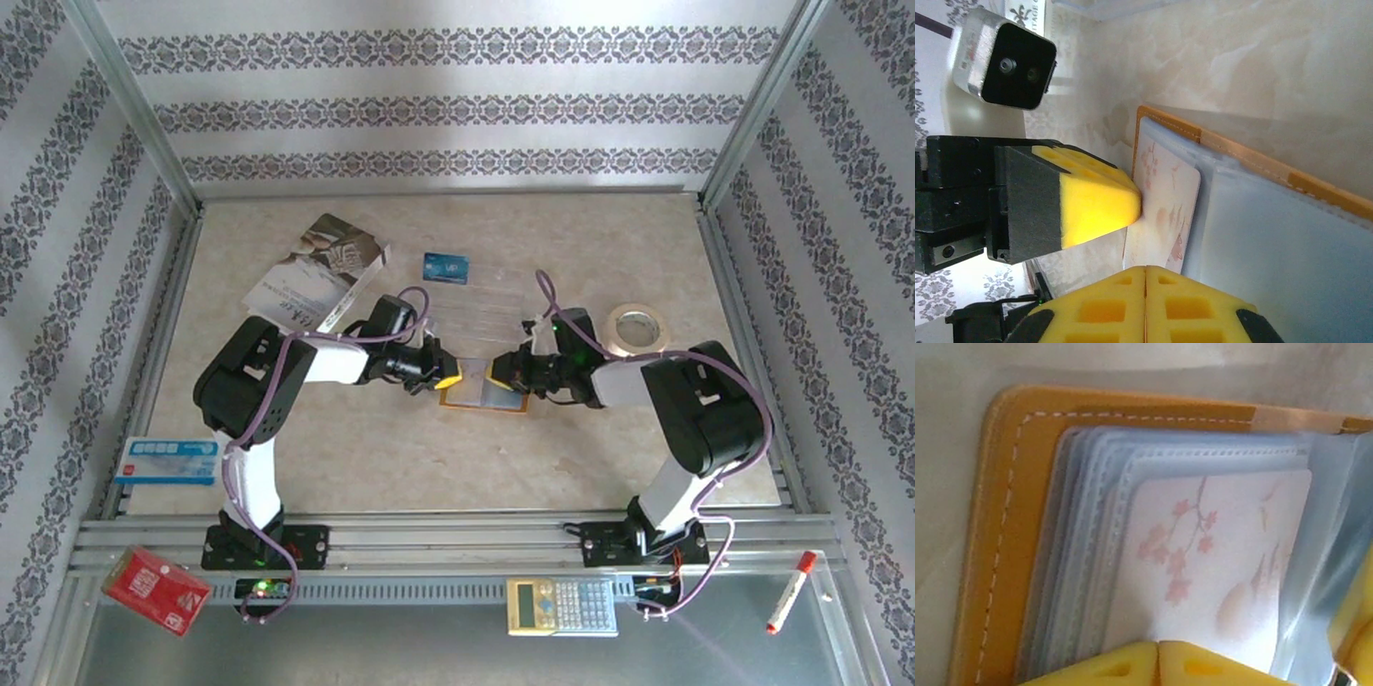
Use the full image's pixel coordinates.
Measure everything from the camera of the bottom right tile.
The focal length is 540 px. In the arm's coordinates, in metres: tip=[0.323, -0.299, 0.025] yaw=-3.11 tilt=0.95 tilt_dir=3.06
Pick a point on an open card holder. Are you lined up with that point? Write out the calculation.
Open card holder: pixel (1007, 550)
Going straight down, the gripper lands at: (1090, 630)
Offset right in the image: about -0.017 m
Offset up in the image: about 0.032 m
Image right, in the arm's axes = (cos(yaw), sin(yaw)) = (cos(-3.11), sin(-3.11)) = (-1.000, -0.032)
Image up, in the arm's axes = (-sin(yaw), cos(yaw)) = (0.032, -1.000)
Move = offset right * image right + offset up * image up = -0.017 * (-1.000, -0.032) + 0.032 * (0.032, -1.000) = (0.018, -0.031) m
Goal = tip + move = (0.323, -0.299) + (0.018, -0.031) = (0.341, -0.330) m
Length of the move = sqrt(0.018^2 + (-0.031)^2) = 0.036 m
Lined up (within 0.02 m)? 0.036 >= 0.02, so no
